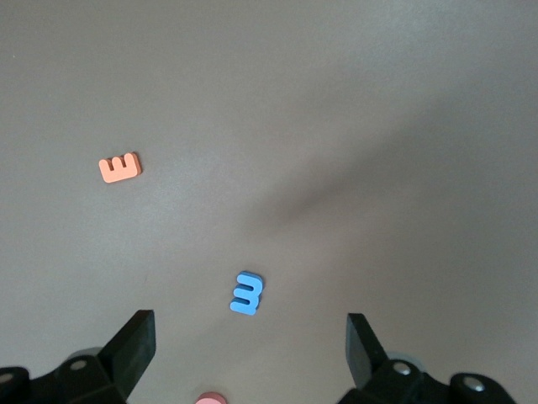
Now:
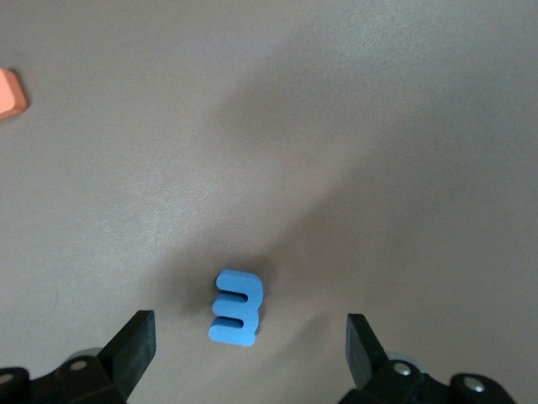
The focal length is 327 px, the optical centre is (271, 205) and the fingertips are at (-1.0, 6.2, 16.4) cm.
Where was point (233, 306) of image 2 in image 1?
[245, 292]
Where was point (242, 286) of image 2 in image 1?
[251, 282]
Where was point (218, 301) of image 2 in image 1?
[237, 289]
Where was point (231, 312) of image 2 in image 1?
[243, 296]
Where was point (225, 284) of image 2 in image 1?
[241, 280]
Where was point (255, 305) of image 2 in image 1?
[257, 293]
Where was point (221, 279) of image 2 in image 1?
[239, 277]
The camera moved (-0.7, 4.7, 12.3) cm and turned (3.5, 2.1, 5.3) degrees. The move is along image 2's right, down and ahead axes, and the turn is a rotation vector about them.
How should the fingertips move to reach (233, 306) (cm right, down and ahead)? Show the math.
Same point in image 1: (245, 292)
Lens distortion: small, but there's too little parallax to triangulate reliably
Estimated depth: about 16.5 cm
Right of the camera = (x - centre x) * depth / focal length = (233 - 271) * 16.5 / 327 = -1.9 cm
Down from the camera = (y - centre y) * depth / focal length = (306 - 205) * 16.5 / 327 = 5.1 cm
Offset = (right, down, depth) - fingertips = (-1.9, 5.1, 16.5) - (-1.0, 6.2, 16.4) = (-0.9, -1.1, 0.1) cm
Between the fingers? maybe
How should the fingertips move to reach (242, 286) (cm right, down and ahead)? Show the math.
Same point in image 1: (251, 282)
Lens distortion: small, but there's too little parallax to triangulate reliably
Estimated depth: about 16.3 cm
Right of the camera = (x - centre x) * depth / focal length = (242 - 271) * 16.3 / 327 = -1.4 cm
Down from the camera = (y - centre y) * depth / focal length = (286 - 205) * 16.3 / 327 = 4.0 cm
Offset = (right, down, depth) - fingertips = (-1.4, 4.0, 16.3) - (-1.0, 6.2, 16.4) = (-0.4, -2.2, -0.1) cm
Between the fingers? no
